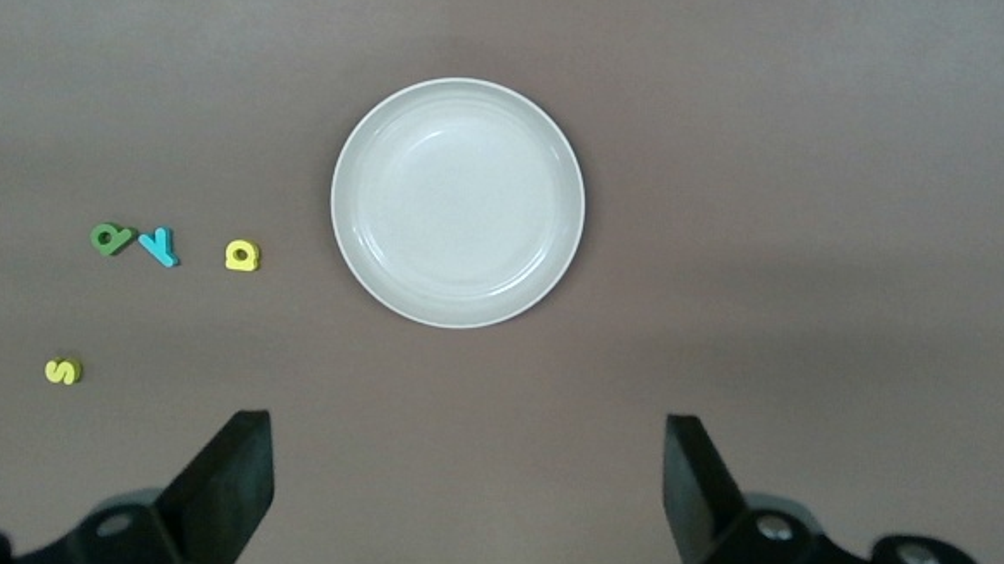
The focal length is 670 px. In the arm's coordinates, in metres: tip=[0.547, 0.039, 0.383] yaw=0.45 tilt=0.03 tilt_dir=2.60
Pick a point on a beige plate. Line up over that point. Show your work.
Beige plate: at (458, 204)
Where the gripper would land: (507, 216)
Gap right in the image: about -0.039 m
Gap up in the image: about 0.010 m
Image right, in the arm's axes = (cos(yaw), sin(yaw)) = (cos(0.45), sin(0.45)) = (0.900, 0.435)
Image up, in the arm's axes = (-sin(yaw), cos(yaw)) = (-0.435, 0.900)
Move = gap right * image right + gap up * image up = -0.039 * (0.900, 0.435) + 0.010 * (-0.435, 0.900) = (-0.039, -0.008) m
Target = tip + move = (0.547, 0.039) + (-0.039, -0.008) = (0.508, 0.031) m
Length of the move = sqrt((-0.039)^2 + (-0.008)^2) = 0.040 m
Lined up before the move (within 0.02 m)? 0.040 >= 0.02, so no
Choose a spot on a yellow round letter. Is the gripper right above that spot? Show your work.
Yellow round letter: at (242, 256)
Where the gripper would land: (507, 216)
Gap right in the image: about -0.221 m
Gap up in the image: about -0.031 m
Image right, in the arm's axes = (cos(yaw), sin(yaw)) = (cos(0.45), sin(0.45)) = (0.900, 0.435)
Image up, in the arm's axes = (-sin(yaw), cos(yaw)) = (-0.435, 0.900)
Move = gap right * image right + gap up * image up = -0.221 * (0.900, 0.435) + (-0.031) * (-0.435, 0.900) = (-0.185, -0.124) m
Target = tip + move = (0.547, 0.039) + (-0.185, -0.124) = (0.362, -0.085) m
Length of the move = sqrt((-0.185)^2 + (-0.124)^2) = 0.223 m
Lined up (within 0.02 m)? 0.223 >= 0.02, so no
